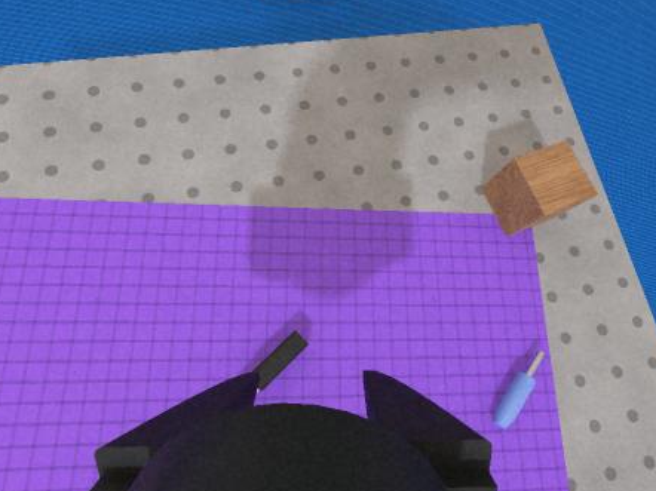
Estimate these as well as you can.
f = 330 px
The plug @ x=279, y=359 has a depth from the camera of 166 mm.
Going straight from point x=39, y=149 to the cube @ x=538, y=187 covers 284 mm.
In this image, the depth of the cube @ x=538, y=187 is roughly 181 mm.
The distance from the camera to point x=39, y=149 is 205 mm.
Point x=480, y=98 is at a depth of 242 mm.
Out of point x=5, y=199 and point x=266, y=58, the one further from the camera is point x=266, y=58.
